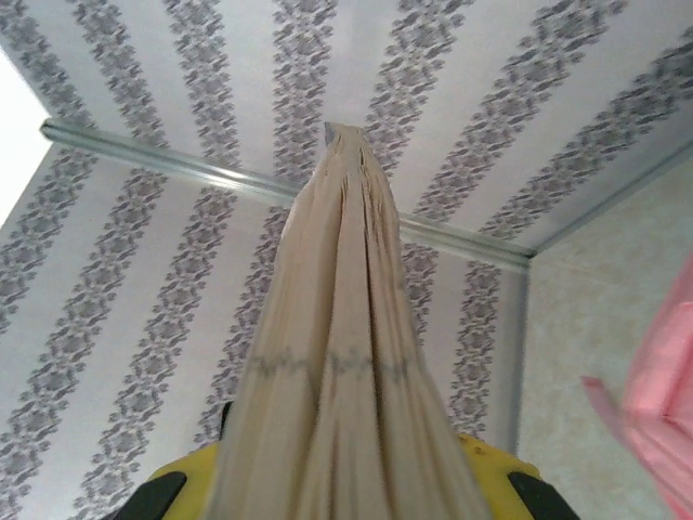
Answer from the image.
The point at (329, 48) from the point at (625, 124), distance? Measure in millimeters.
around 370 millimeters
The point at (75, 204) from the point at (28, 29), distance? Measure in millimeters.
around 281 millimeters
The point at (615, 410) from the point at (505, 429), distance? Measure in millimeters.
around 260 millimeters
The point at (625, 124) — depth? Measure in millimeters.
around 511 millimeters
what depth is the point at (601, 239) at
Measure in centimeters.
around 61.0 centimeters
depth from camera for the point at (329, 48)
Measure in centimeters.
around 51.4 centimeters
